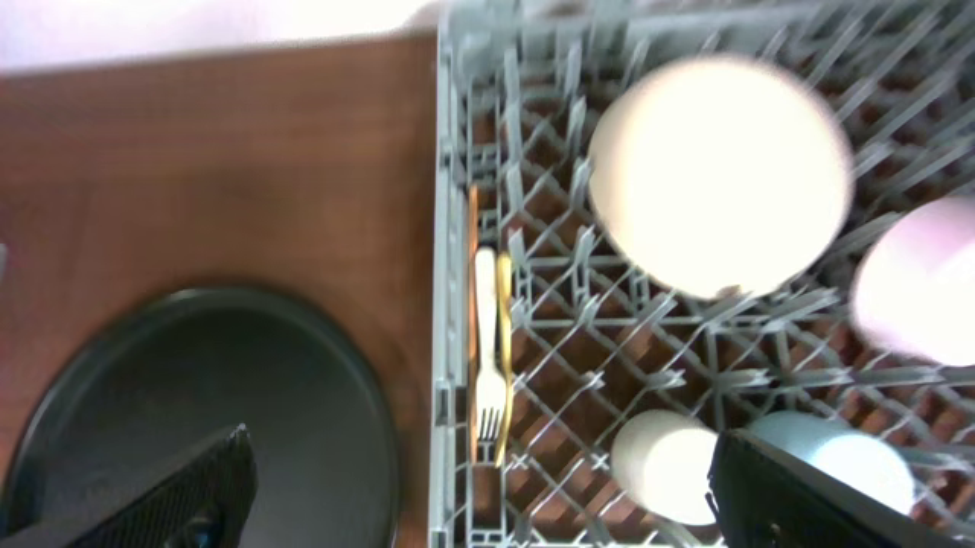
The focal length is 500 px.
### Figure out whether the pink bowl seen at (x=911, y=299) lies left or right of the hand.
right

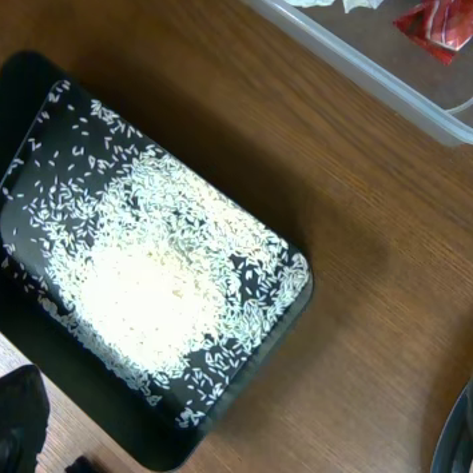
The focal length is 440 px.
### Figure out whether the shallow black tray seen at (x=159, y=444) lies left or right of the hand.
left

